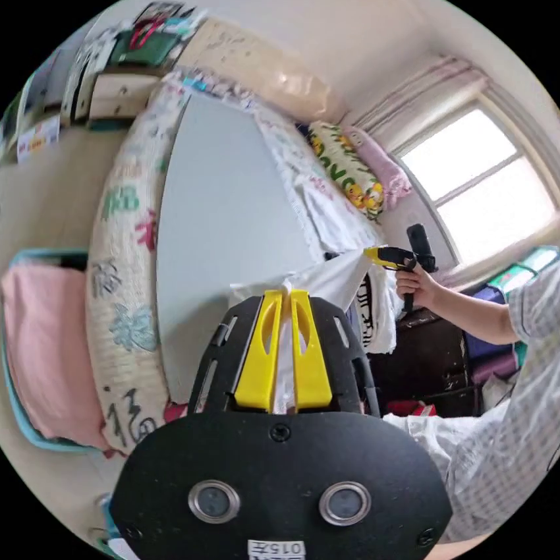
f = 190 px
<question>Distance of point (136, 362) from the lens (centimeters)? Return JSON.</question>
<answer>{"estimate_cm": 24.4}</answer>
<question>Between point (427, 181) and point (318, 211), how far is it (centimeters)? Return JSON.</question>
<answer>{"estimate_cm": 194.7}</answer>
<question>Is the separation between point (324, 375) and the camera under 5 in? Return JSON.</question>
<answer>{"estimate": true}</answer>
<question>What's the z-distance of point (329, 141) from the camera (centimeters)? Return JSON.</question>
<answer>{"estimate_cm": 149.7}</answer>
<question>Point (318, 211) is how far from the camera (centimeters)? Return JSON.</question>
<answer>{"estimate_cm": 89.8}</answer>
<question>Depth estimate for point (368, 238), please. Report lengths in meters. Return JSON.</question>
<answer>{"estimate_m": 1.367}</answer>
